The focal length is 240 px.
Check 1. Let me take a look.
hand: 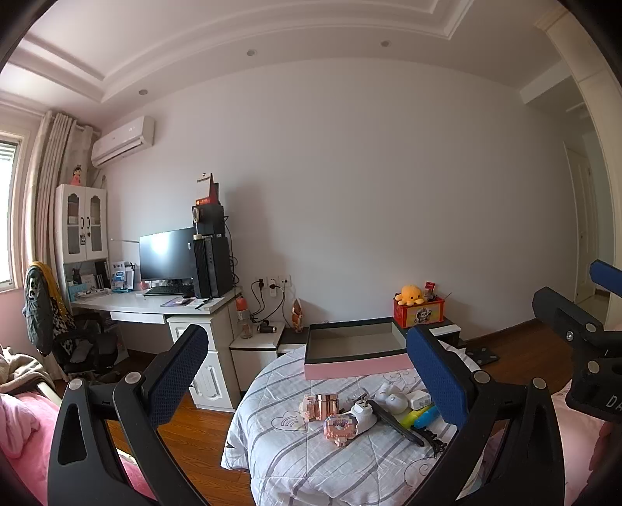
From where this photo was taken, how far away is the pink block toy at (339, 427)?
0.32 m.

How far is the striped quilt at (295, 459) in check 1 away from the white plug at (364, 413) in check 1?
0.14 m.

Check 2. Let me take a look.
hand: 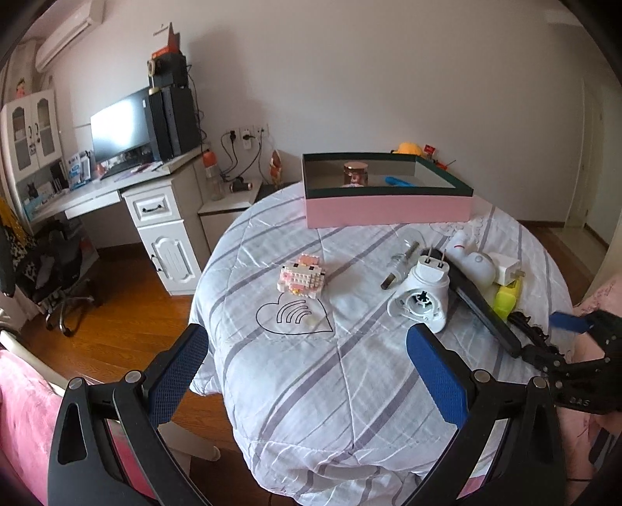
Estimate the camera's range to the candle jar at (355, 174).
0.40 m.

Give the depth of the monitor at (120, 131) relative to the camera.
0.98 m.

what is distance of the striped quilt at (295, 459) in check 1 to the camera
0.28 m.

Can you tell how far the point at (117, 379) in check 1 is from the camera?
1.35 m.

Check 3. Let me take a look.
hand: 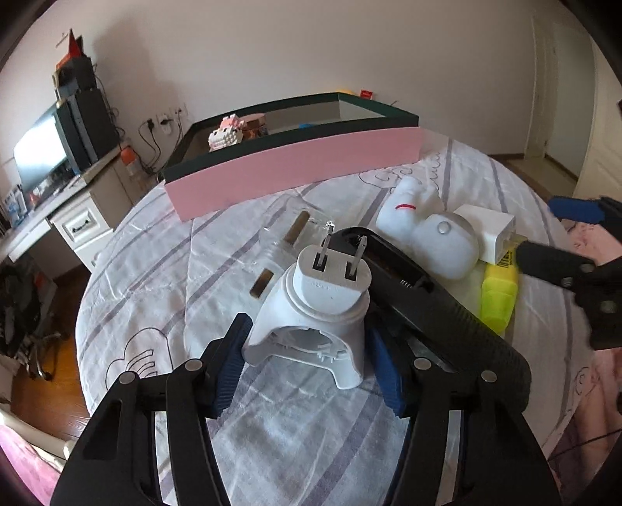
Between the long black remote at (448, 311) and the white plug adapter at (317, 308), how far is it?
0.06 m.

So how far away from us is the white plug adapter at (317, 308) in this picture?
0.08 m.

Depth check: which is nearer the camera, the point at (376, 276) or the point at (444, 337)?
The point at (444, 337).

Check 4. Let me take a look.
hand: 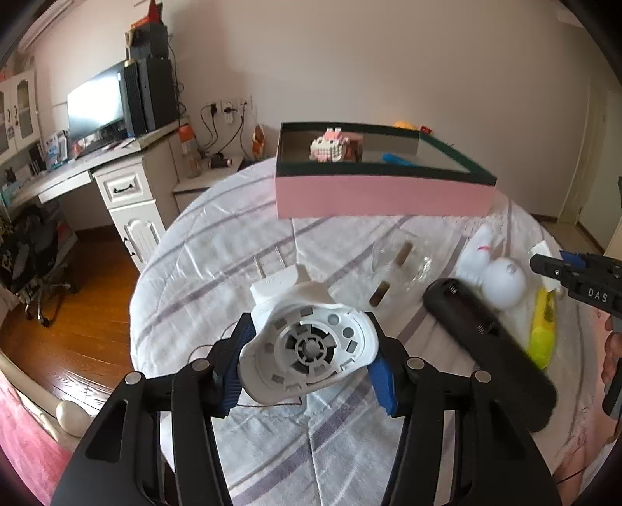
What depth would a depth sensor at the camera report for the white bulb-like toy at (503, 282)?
0.13 m.

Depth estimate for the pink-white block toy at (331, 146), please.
0.27 m.

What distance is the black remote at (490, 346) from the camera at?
0.11 m.

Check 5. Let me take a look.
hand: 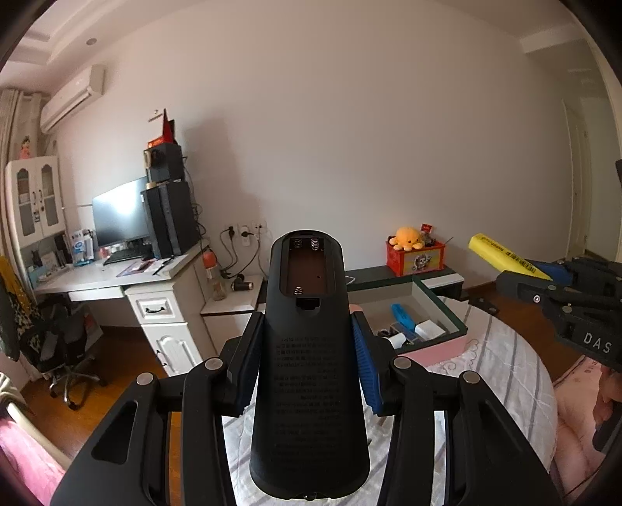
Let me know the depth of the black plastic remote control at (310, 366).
0.09 m.

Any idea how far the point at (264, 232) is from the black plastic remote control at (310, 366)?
1.34 m.

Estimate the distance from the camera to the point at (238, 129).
1.21 m.

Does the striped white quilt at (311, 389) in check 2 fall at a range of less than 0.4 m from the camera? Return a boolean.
True

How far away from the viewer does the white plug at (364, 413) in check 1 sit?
0.33 m.

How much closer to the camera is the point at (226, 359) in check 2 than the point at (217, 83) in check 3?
0.74 m.

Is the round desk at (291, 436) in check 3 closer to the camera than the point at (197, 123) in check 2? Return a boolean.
True

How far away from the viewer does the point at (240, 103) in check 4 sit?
1.05 m.

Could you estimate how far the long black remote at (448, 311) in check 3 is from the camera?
0.10 m.

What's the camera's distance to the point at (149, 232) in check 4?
0.92 m.

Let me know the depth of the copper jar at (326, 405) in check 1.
0.37 m.

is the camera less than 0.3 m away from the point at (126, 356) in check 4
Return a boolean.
False

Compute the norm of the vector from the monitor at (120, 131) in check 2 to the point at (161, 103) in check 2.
0.48 m.

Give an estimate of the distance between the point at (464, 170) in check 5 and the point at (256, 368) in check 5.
1.79 m.

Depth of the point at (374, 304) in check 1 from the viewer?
1.64 m.

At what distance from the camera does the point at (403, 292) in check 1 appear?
1.48 m.

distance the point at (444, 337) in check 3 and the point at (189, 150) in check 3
0.35 m.

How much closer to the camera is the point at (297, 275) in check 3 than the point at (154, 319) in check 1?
1.09 m.

